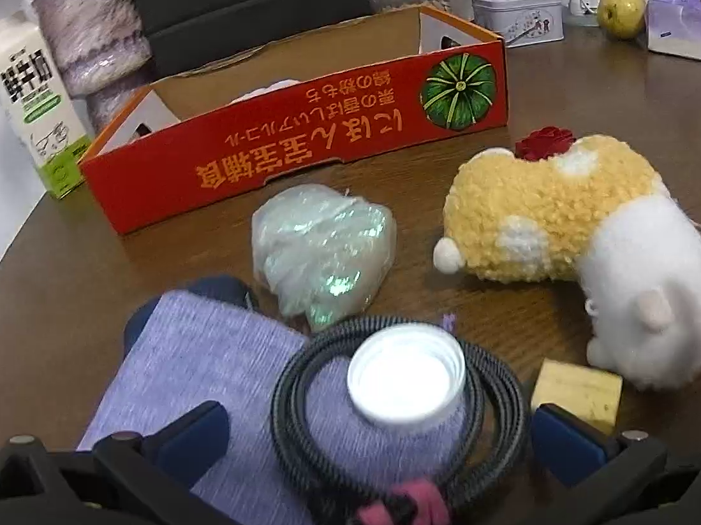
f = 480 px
Is the white lid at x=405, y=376 less broad than 2 cm? no
Against the yellow-and-white plush toy, is the purple cloth pouch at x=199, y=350 positioned right or left in this shot? left
To get to the purple cloth pouch in this view, which way must the yellow block at x=590, y=393 slide, left or right? left
Direction in the image for moving the yellow-and-white plush toy to the purple cloth pouch? Answer up or down. down
